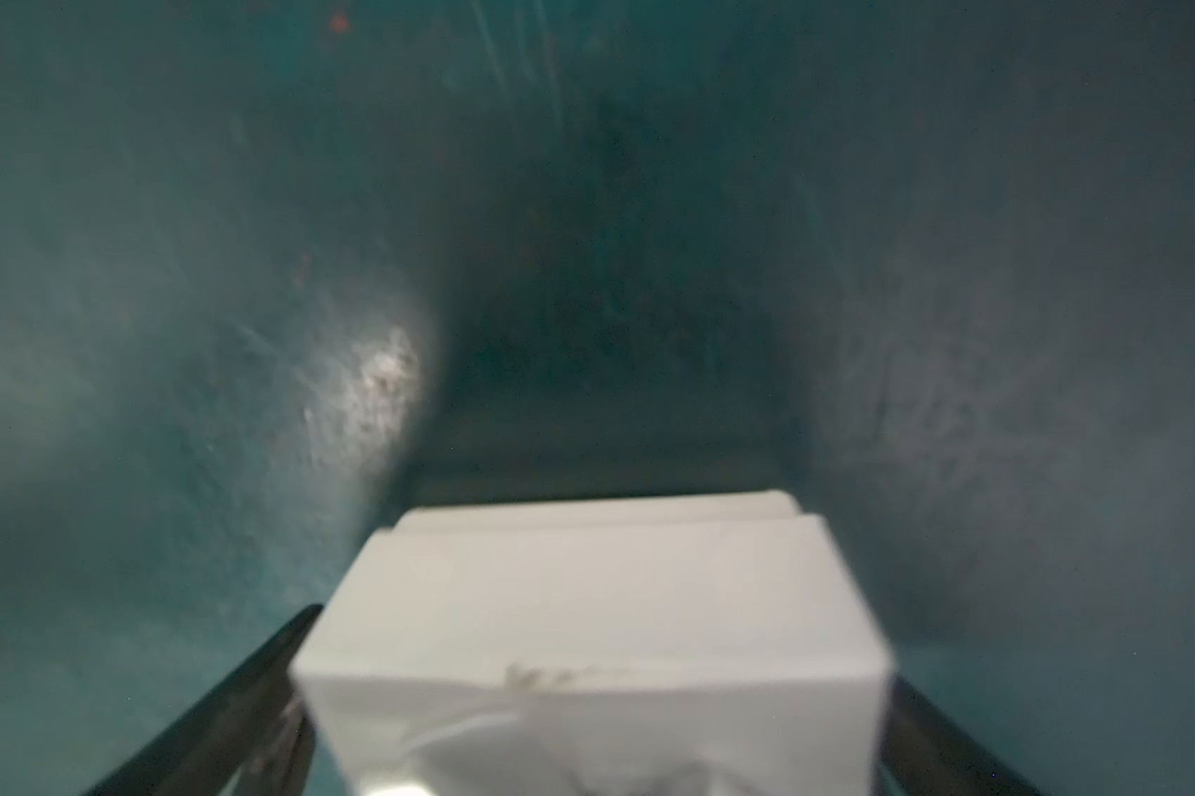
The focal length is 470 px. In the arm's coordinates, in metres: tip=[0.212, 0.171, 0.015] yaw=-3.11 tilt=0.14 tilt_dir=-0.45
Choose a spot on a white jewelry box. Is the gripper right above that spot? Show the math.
White jewelry box: pixel (595, 610)
Spot straight below the gripper: (560, 607)
Offset right in the image ≈ 0.008 m
Offset up in the image ≈ 0.027 m
Image right, in the arm's axes = (cos(yaw), sin(yaw)) = (cos(-3.11), sin(-3.11)) = (-1.000, -0.032)
Image up, in the arm's axes = (-sin(yaw), cos(yaw)) = (0.032, -1.000)
Move = offset right · image right + offset up · image up = 0.008 · (-1.000, -0.032) + 0.027 · (0.032, -1.000) = (-0.007, -0.027) m
Goal = tip + move = (0.212, 0.171) + (-0.007, -0.027) = (0.205, 0.144) m
Length of the move = √((-0.007)² + (-0.027)²) = 0.028 m
Lined up (within 0.02 m)? 0.028 ≥ 0.02, so no
